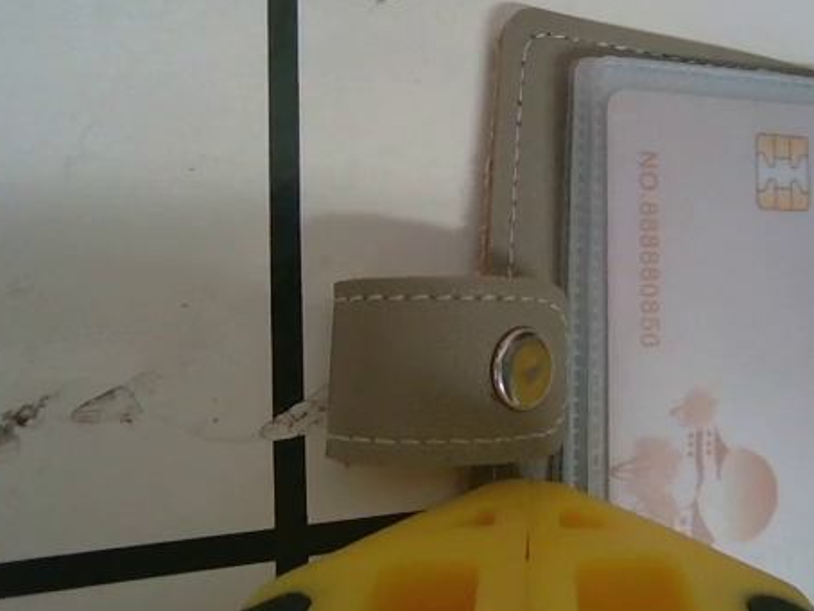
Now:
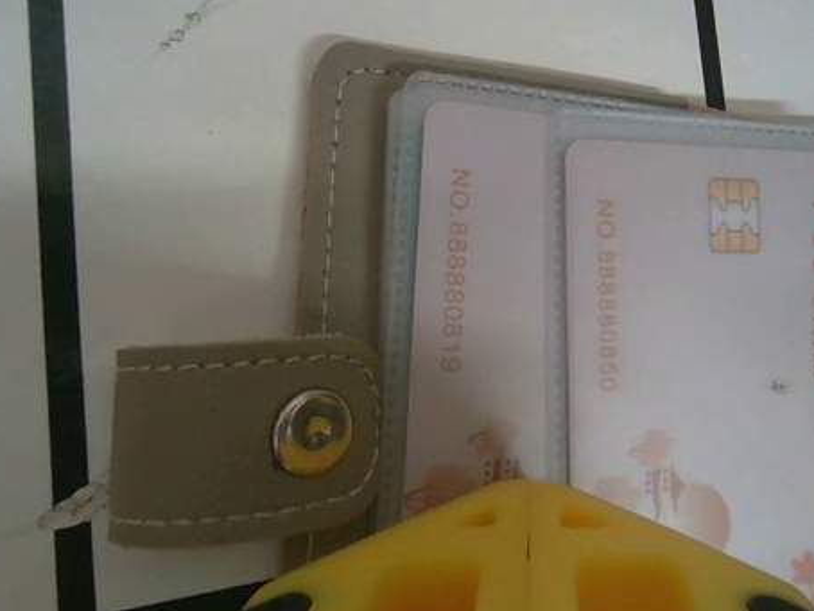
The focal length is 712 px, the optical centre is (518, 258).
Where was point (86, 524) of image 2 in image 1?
[301, 437]
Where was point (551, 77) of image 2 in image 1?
[717, 53]
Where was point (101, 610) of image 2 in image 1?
[312, 519]
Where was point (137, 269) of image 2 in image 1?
[351, 205]
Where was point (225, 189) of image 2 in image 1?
[429, 136]
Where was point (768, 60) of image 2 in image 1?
out of view
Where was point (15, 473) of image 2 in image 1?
[242, 386]
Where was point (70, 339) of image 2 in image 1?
[292, 265]
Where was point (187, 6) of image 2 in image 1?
out of view
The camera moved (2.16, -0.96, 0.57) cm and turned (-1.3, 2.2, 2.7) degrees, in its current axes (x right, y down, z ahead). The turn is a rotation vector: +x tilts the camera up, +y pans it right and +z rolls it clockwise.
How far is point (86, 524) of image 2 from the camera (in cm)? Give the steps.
Match in image 1: (301, 437)
Lens distortion: small
Corrected for the turn = (301, 437) rotated by (1.3, -2.2, -2.7) degrees = (280, 433)
Parallax in x = 280 − 86 = 194 px
Pixels from centre = 280 − 518 = -238 px
Depth = (focal length × move right − pixels from centre × move ahead) / parallax = (712 × 2.16 − (-238) × 0.57) / 194 = (1537.92 − (-135.66)) / 194 = 1673.58 / 194 = 8.6 cm
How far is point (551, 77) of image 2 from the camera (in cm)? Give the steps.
Match in image 1: (717, 53)
Lens distortion: small
Corrected for the turn = (717, 53) rotated by (1.3, -2.2, -2.7) degrees = (679, 29)
Parallax in x = 679 − 551 = 128 px
Pixels from centre = 679 − 518 = 161 px
Depth = (focal length × move right − pixels from centre × move ahead) / parallax = (712 × 2.16 − 161 × 0.57) / 128 = (1537.92 − 91.77) / 128 = 1446.15 / 128 = 11.3 cm
